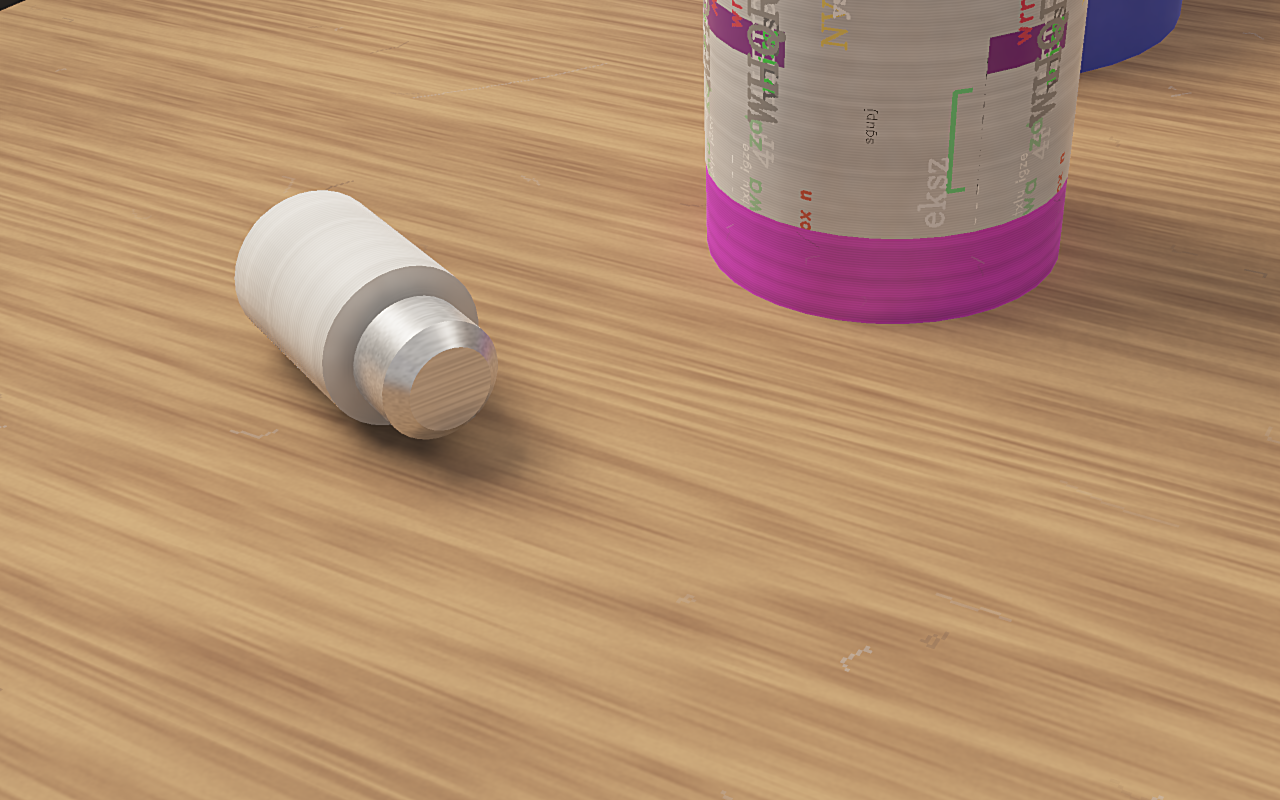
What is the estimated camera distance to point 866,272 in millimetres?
262

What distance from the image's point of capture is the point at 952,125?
248 mm

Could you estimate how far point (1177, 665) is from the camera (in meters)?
0.20

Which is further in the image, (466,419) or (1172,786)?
(466,419)

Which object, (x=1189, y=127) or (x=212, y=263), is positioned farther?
(x=1189, y=127)

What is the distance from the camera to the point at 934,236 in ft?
0.84

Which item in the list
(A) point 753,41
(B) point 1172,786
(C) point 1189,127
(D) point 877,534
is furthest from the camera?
(C) point 1189,127

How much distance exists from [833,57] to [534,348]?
0.208 feet

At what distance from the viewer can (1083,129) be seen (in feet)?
1.06

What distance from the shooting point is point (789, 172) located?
0.26 metres

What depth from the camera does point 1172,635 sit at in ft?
0.67

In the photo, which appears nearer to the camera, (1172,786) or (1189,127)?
(1172,786)

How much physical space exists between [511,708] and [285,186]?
0.488 feet

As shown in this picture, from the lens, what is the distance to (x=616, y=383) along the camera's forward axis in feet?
0.83

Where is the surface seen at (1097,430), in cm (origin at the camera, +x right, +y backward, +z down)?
(6.4, -24.0, 0.4)

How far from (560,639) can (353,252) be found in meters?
0.07

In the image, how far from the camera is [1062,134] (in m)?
0.26

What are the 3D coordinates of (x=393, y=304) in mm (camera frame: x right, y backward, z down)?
(-34, -234, -13)

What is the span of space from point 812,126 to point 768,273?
0.092ft

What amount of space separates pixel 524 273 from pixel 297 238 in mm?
48

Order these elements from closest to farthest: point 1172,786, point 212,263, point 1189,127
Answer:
point 1172,786 → point 212,263 → point 1189,127

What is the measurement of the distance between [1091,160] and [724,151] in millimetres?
82

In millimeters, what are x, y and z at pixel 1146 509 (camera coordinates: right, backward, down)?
(67, -224, 14)
